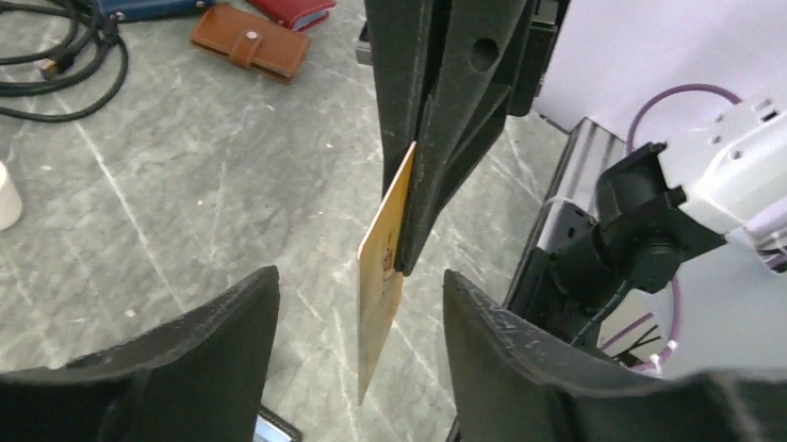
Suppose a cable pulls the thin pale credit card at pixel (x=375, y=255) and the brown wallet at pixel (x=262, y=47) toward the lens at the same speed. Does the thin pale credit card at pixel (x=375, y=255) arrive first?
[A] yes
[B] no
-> [A] yes
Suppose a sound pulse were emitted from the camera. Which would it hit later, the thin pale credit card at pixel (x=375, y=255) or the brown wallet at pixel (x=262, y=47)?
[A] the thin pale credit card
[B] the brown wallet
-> [B] the brown wallet
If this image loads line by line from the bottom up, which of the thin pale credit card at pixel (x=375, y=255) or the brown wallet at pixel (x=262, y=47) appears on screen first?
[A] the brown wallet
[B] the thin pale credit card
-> [B] the thin pale credit card
